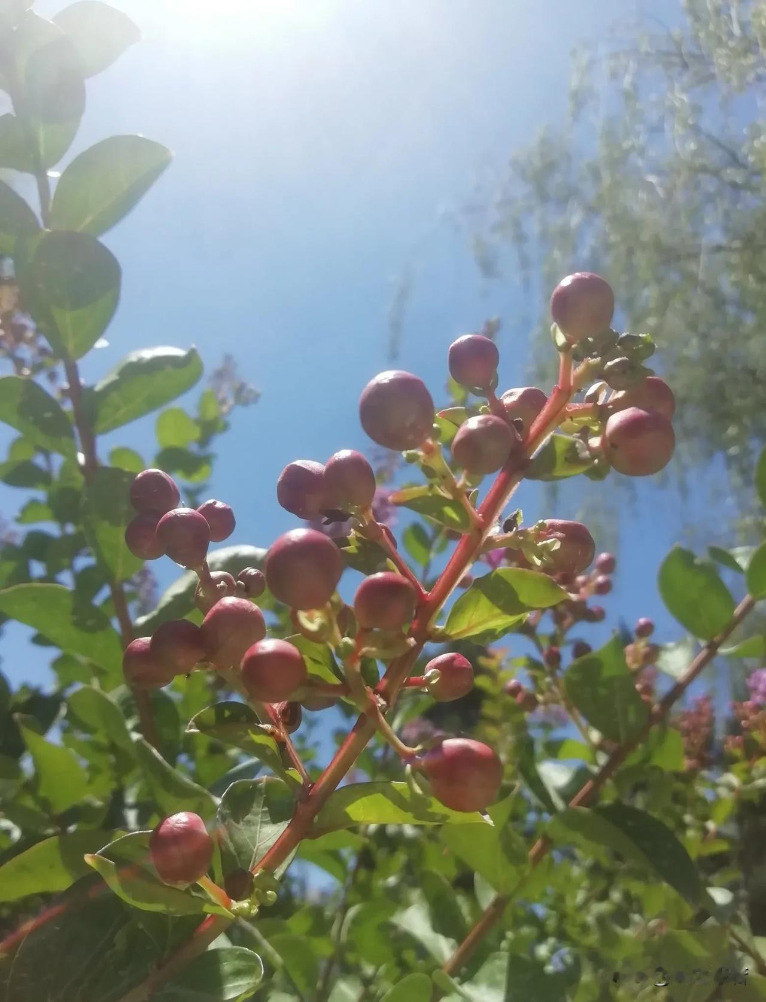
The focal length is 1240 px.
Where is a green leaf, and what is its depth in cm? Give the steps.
Location: (386, 807)
Edge pixels: (324, 805), (485, 819)
Span in pixels = √((485 − 324)² + (819 − 805)²) = 162 px
True span ≈ 1.9 cm
Depth = focal length × true span ÷ span in pixels = 1240 × 1.9 ÷ 162 = 14.5 cm
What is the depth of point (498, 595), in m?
0.154
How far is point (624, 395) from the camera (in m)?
0.154
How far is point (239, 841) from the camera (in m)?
0.163
